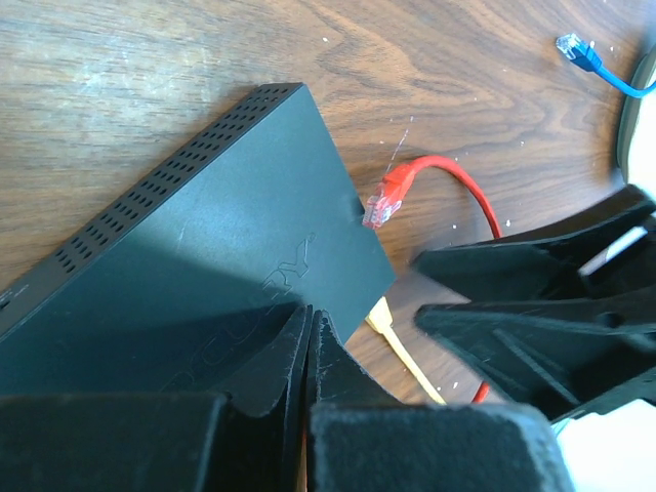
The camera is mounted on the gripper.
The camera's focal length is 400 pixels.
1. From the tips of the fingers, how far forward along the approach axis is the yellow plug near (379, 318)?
0.030 m
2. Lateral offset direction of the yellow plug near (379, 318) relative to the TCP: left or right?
right
